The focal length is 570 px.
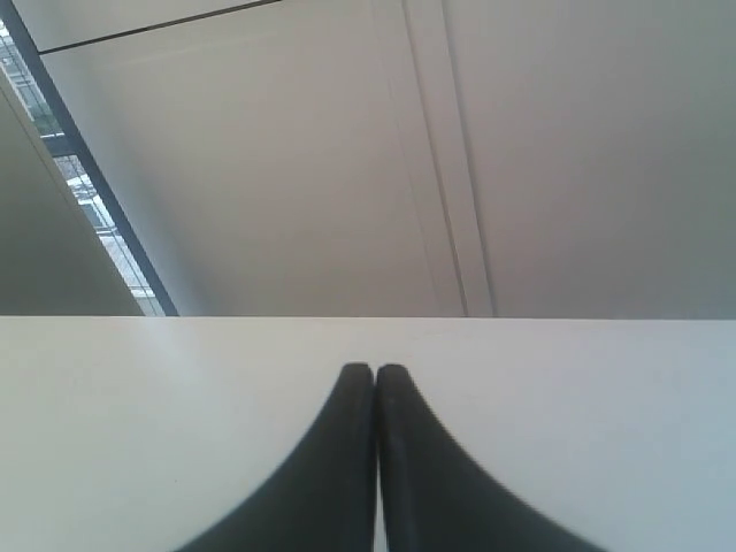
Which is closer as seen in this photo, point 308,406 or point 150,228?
point 308,406

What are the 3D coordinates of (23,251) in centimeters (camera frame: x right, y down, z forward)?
(-83.9, -0.2, 139.9)

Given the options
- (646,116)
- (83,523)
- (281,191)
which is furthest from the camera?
(281,191)

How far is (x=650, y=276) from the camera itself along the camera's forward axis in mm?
1097

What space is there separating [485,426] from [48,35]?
1230mm

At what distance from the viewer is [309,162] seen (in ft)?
3.980

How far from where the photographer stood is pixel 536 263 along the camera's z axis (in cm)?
116.8

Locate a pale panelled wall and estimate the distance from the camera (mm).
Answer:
(289,173), 1247 mm

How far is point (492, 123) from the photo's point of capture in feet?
3.358

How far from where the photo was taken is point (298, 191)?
4.163 feet

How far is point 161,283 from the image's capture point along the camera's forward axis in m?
1.628

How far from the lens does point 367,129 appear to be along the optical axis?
1119 millimetres

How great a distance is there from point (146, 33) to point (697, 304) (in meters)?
1.211

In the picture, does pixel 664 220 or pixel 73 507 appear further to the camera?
pixel 664 220

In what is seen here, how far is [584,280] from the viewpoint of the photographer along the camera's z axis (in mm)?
1151

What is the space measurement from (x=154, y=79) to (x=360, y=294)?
2.194 feet

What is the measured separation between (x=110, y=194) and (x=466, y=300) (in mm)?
937

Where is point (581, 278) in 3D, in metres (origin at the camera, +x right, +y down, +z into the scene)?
(0.433, 0.055, 1.152)
